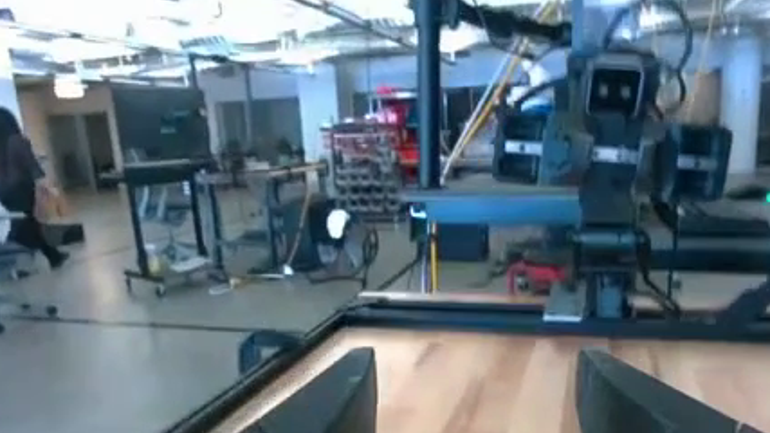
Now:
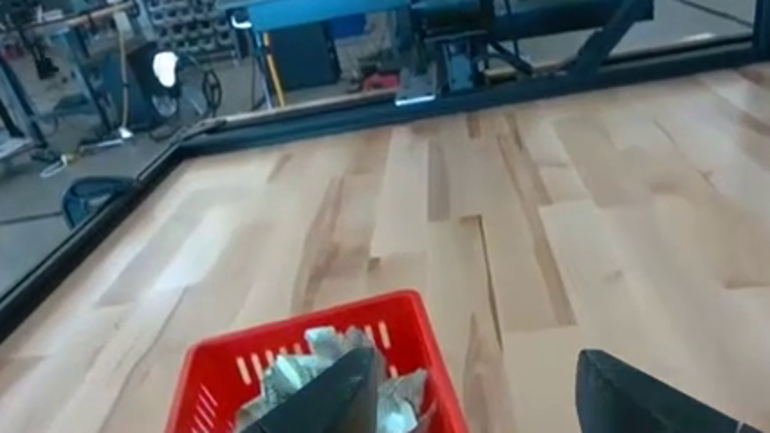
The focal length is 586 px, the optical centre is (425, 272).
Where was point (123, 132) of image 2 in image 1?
[286, 269]
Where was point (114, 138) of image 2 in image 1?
[277, 272]
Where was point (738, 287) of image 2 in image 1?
out of view
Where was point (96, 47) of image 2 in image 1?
[286, 195]
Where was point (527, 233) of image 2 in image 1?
out of view
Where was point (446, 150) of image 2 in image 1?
hidden
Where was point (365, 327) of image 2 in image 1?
out of view
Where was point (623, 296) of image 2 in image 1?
out of view
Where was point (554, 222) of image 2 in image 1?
out of view
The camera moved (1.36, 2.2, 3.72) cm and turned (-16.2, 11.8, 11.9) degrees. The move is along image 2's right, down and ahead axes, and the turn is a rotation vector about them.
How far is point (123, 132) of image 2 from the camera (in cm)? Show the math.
Match in image 1: (286, 269)
Lens distortion: small
Corrected for the turn = (286, 269) rotated by (16.2, -11.8, -11.9) degrees = (126, 139)
Disparity in y = 139 - 132 = 7 px, too small to triangulate
Estimated depth ≈ 297.3 cm
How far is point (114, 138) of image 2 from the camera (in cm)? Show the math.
Match in image 1: (277, 272)
Lens distortion: small
Corrected for the turn = (277, 272) rotated by (16.2, -11.8, -11.9) degrees = (117, 144)
Disparity in y = 144 - 138 = 6 px, too small to triangulate
Estimated depth ≈ 296.7 cm
